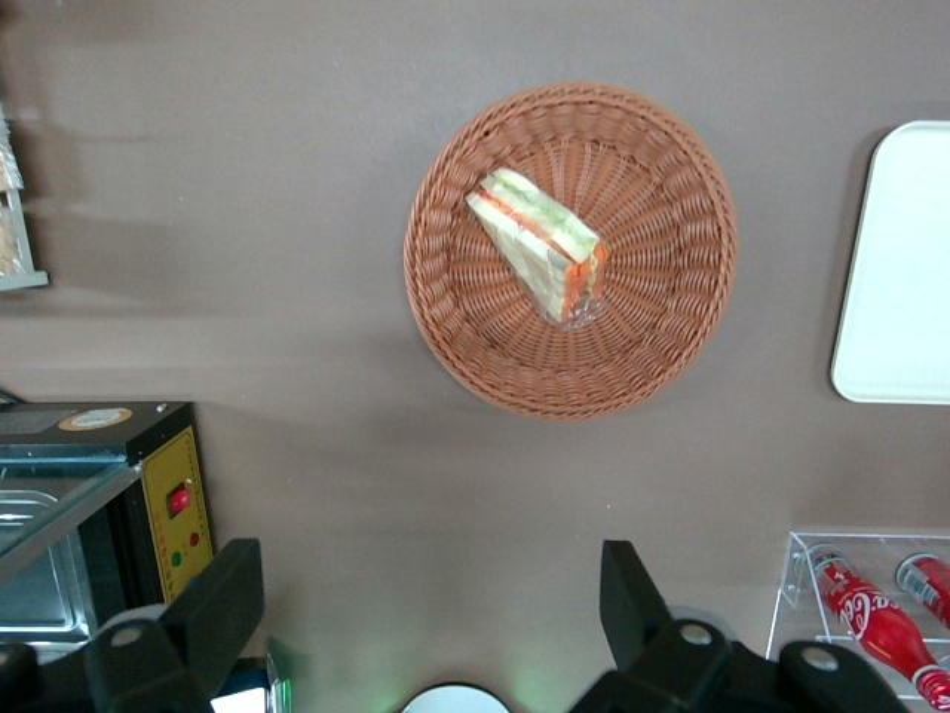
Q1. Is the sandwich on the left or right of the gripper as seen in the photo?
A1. Right

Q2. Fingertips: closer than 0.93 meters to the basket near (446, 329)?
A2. Yes

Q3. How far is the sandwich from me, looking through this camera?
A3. 0.456 meters

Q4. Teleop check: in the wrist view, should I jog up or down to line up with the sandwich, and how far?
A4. Up 0.083 meters

